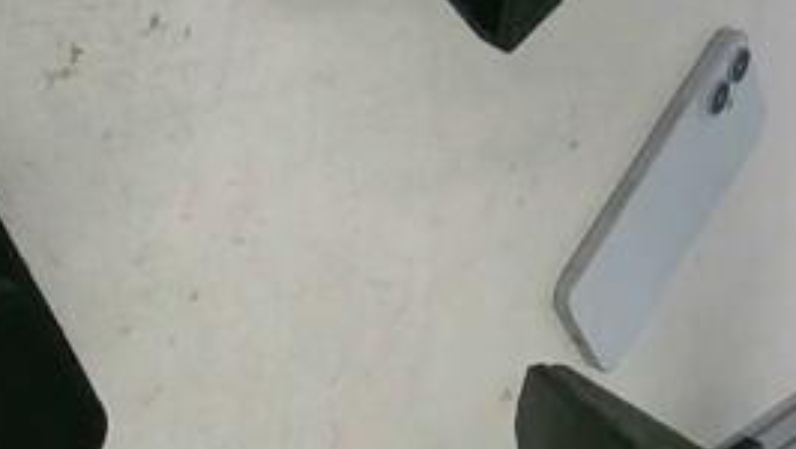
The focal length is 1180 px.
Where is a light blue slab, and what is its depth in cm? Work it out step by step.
Pixel: (659, 243)
Opposite edges: (575, 344), (753, 56)
Span in the image = √((753 − 575)² + (344 − 56)²) = 339 px
Real span ≈ 14.6 cm
Depth = focal length × real span ÷ span in the image = 1180 × 14.6 ÷ 339 = 50.8 cm
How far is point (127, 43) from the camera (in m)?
0.28
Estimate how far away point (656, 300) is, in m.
0.52
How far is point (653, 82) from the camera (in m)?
0.47
